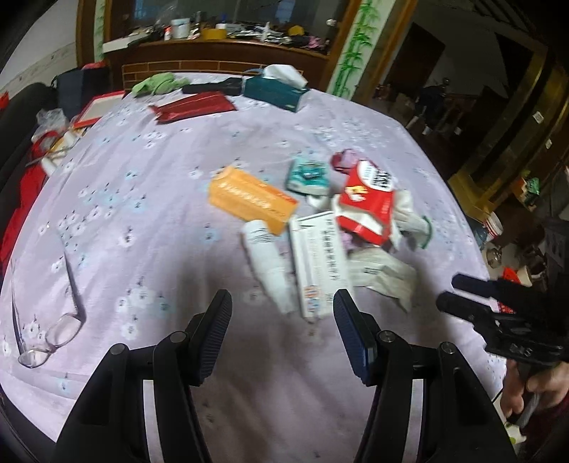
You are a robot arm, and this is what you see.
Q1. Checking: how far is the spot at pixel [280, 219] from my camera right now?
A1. 23.9 cm

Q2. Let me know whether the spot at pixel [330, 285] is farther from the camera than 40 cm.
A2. no

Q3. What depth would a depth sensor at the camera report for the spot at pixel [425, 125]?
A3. 248.9 cm

